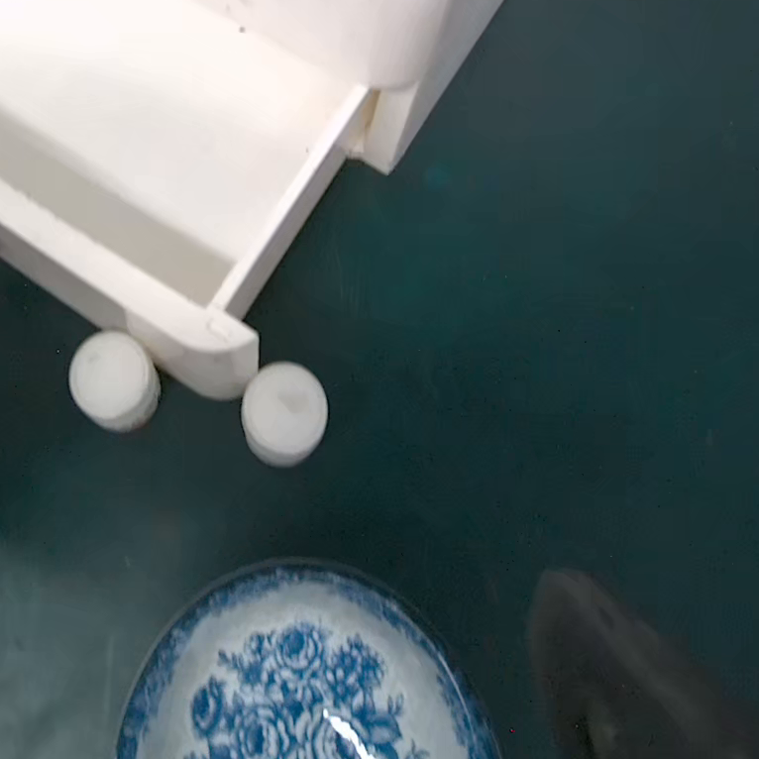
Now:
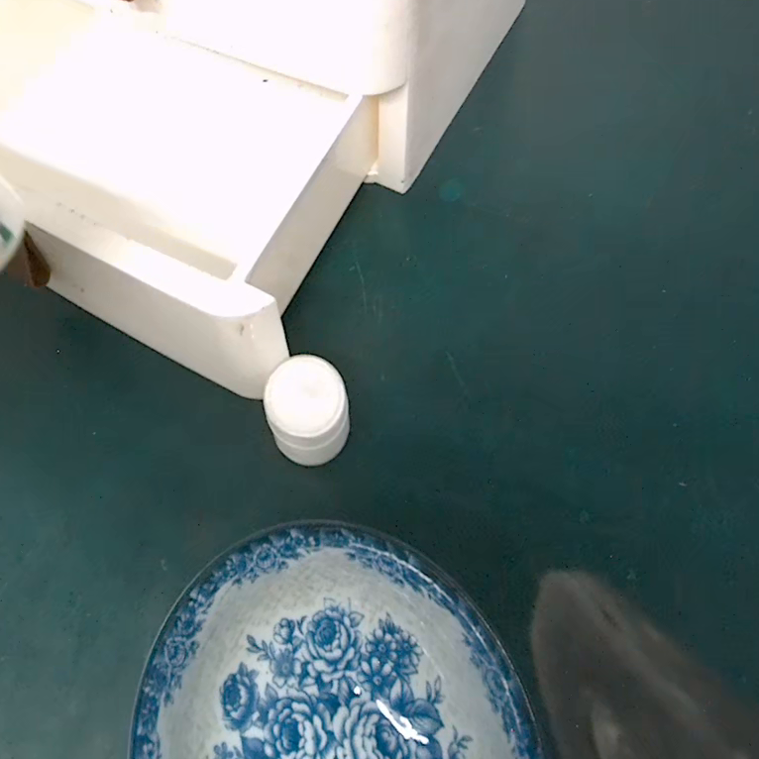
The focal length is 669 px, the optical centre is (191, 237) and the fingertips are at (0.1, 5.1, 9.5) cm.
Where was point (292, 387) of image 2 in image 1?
[271, 402]
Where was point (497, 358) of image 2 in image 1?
[468, 363]
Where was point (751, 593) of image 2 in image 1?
[676, 605]
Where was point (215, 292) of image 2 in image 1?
[194, 324]
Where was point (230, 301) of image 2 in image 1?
[210, 336]
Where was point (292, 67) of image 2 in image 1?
[296, 42]
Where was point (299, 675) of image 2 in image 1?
[266, 683]
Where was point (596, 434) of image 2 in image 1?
[555, 447]
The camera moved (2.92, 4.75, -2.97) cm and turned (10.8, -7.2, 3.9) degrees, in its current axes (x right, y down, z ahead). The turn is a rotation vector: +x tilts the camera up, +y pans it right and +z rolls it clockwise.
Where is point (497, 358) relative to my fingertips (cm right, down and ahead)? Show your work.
Same point in image 1: (468, 363)
Lens distortion: small
With the camera's turn undone = (468, 363) rotated by (-10.8, 7.2, -3.9) degrees = (606, 488)
Parallax in y = 488 - 358 = 130 px
Pixels from centre = 488 - 237 = 251 px
Depth = (focal length × move down - pixels from centre × move ahead) / parallax = (669 × 4.75 - 251 × (-2.97)) / 130 = (3177.75 - (-745.47)) / 130 = 3923.22 / 130 = 30.2 cm
Right of the camera ≈ 13.8 cm
Down from the camera ≈ 5.1 cm
From the fingertips = (right, down, depth) - fingertips = (13.8, 5.1, 30.2) - (0.1, 5.1, 9.5) = (13.7, 0.0, 20.7) cm
Would the fingertips close on that exact spot? no
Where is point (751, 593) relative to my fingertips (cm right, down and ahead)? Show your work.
Same point in image 1: (676, 605)
Lens distortion: small
With the camera's turn undone = (676, 605) rotated by (-10.8, 7.2, -3.9) degrees = (941, 804)
Parallax in y = 804 - 593 = 211 px
Pixels from centre = 804 - 237 = 567 px
Depth = (focal length × move down - pixels from centre × move ahead) / parallax = (669 × 4.75 - 567 × (-2.97)) / 211 = (3177.75 - (-1683.99)) / 211 = 4861.74 / 211 = 23.0 cm
Right of the camera ≈ 19.3 cm
Down from the camera ≈ 11.5 cm
From the fingertips = (right, down, depth) - fingertips = (19.3, 11.5, 23.0) - (0.1, 5.1, 9.5) = (19.2, 6.4, 13.5) cm
Would the fingertips close on that exact spot? no
